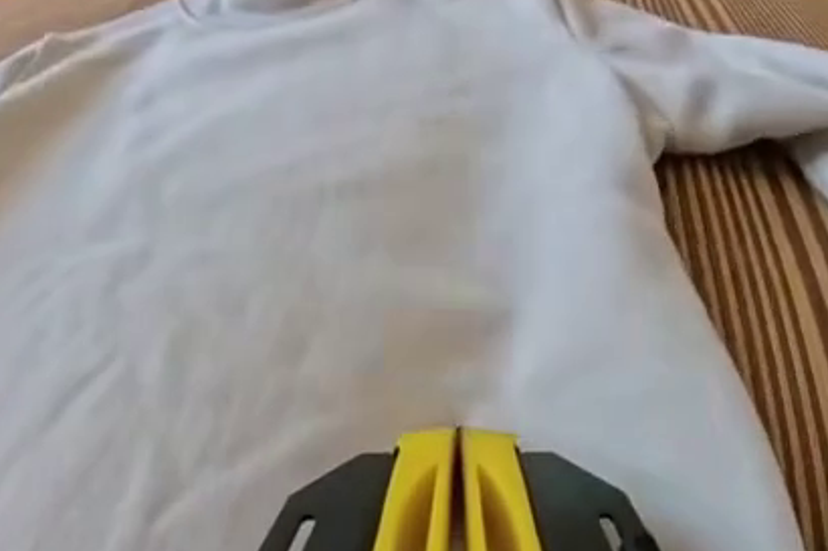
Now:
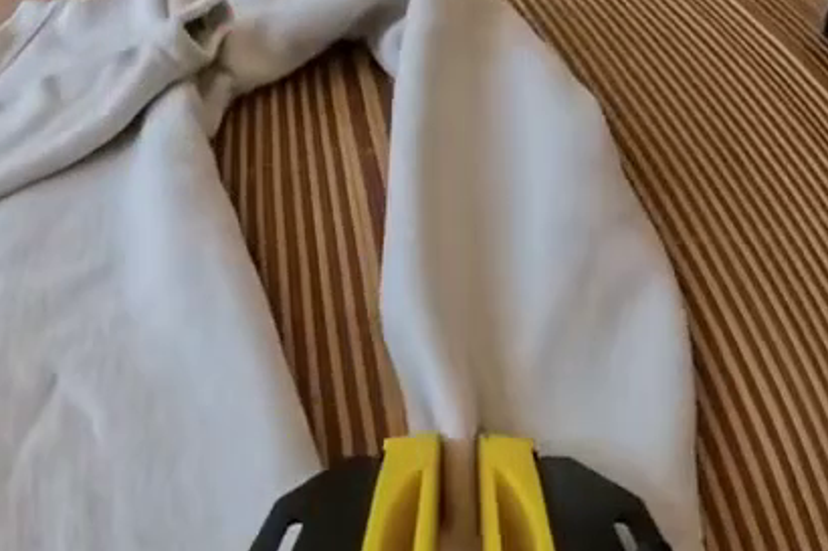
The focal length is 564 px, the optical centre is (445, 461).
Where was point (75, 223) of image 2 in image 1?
[474, 212]
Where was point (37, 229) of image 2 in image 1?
[414, 197]
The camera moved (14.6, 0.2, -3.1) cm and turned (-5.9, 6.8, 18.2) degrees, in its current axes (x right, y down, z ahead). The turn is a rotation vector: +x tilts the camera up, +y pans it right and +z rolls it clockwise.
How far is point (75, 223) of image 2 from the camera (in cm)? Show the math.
Same point in image 1: (474, 212)
Lens distortion: too large to triangulate
Depth by eye ~ 25.0 cm
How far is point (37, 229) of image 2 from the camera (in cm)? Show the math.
Same point in image 1: (414, 197)
Lens distortion: too large to triangulate
Depth by eye ~ 25.2 cm
